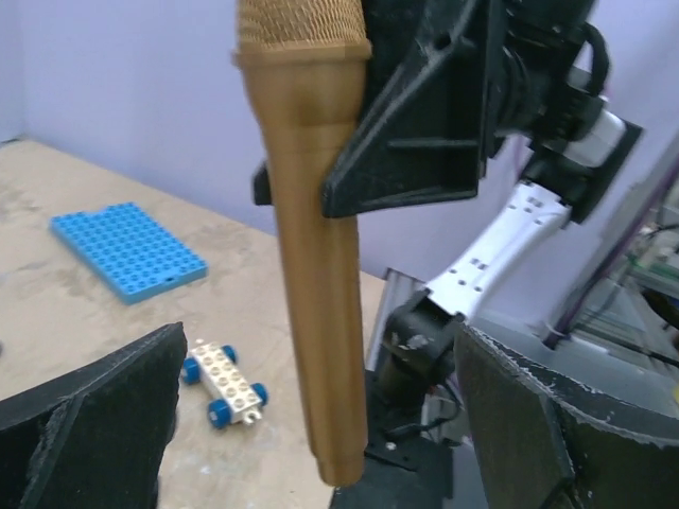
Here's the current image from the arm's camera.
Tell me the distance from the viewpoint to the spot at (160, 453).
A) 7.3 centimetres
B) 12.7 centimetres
B
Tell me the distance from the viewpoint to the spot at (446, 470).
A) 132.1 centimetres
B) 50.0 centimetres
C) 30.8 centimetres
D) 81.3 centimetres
B
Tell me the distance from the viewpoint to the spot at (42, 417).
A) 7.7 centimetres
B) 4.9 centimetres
A
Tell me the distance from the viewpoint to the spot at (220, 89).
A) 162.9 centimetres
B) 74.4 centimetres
B
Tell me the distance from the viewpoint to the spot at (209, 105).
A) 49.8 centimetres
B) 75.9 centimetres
B
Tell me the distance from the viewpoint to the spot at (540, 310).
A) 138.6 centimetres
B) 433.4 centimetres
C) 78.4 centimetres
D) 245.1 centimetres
C
